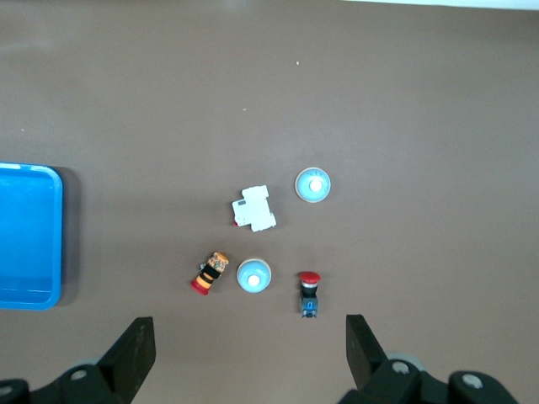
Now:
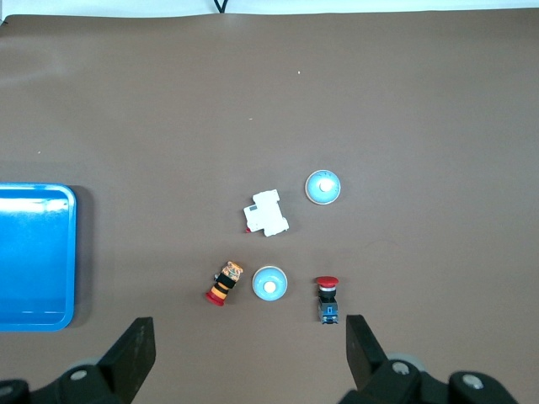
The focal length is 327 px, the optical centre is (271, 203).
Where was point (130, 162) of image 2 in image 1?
[118, 146]
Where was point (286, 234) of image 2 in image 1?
[273, 229]
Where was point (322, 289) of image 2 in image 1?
[304, 284]
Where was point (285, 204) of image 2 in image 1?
[273, 199]
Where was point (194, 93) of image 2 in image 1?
[186, 77]
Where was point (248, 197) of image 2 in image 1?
[237, 190]
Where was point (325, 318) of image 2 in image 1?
[305, 312]
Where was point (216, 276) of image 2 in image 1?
[201, 266]
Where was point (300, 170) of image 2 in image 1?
[291, 166]
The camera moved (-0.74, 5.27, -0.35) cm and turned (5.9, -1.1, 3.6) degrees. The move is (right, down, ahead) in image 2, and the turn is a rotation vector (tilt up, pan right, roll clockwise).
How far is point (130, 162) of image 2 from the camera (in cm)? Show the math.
In image 1: (118, 146)
Lens distortion: small
Corrected for the turn = (118, 146) rotated by (-5.9, 1.1, -3.6) degrees = (125, 190)
Disparity in y = 190 - 162 = 28 px
Pixels from centre = 190 - 203 = -13 px
Depth = (focal length × move down - pixels from centre × move ahead) / disparity = (327 × 5.27 - (-13) × (-0.35)) / 28 = (1723.29 - 4.55) / 28 = 1718.74 / 28 = 61.4 cm
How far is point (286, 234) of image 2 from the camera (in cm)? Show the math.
In image 1: (273, 229)
Lens distortion: small
Corrected for the turn = (273, 229) rotated by (-5.9, 1.1, -3.6) degrees = (282, 263)
Disparity in y = 263 - 234 = 29 px
Pixels from centre = 263 - 203 = 60 px
Depth = (focal length × move down - pixels from centre × move ahead) / disparity = (327 × 5.27 - 60 × (-0.35)) / 29 = (1723.29 - (-21)) / 29 = 1744.29 / 29 = 60.1 cm
